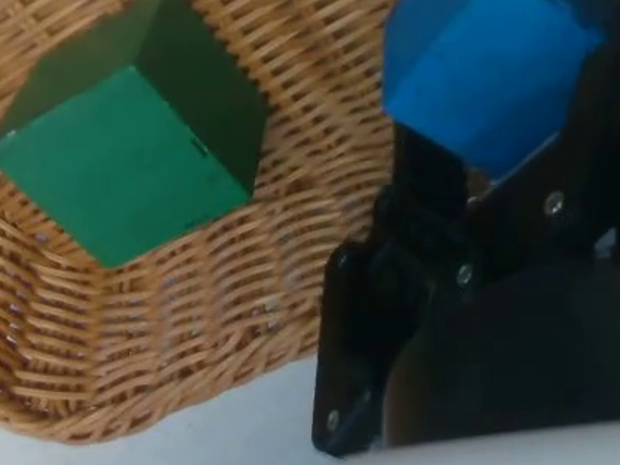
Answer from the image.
Input: Let me know whether the green block located at (131, 131) exceeds 2 in in width. Answer yes or no.
Output: yes
Input: Say the depth of the green block located at (131, 131). Answer in a sentence.
Output: That's 9.1 in.
Input: Estimate depth: the blue block located at (492, 35). Answer in a sentence.
Output: The depth is 8.4 in.
